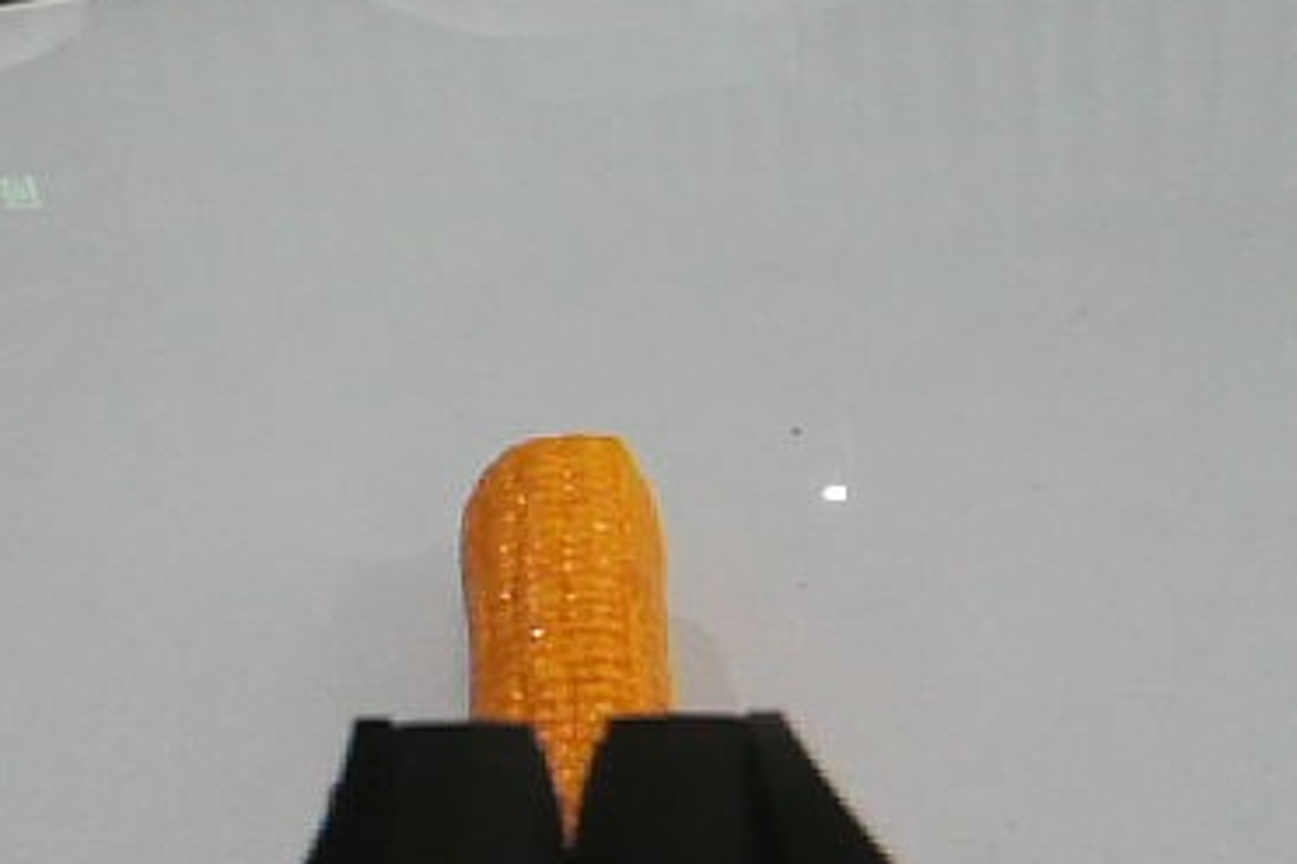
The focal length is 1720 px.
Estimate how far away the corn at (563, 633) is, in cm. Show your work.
Physical size ≈ 3.9 cm
Endpoints: (469, 639), (668, 628)
Size in pixels = √((668 - 469)² + (639 - 628)²) = 199 px
Depth = focal length · physical size / size in pixels = 1720 · 3.9 / 199 = 33.7 cm
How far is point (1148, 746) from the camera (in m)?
0.337
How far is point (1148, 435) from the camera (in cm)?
42.3
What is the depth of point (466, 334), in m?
0.523
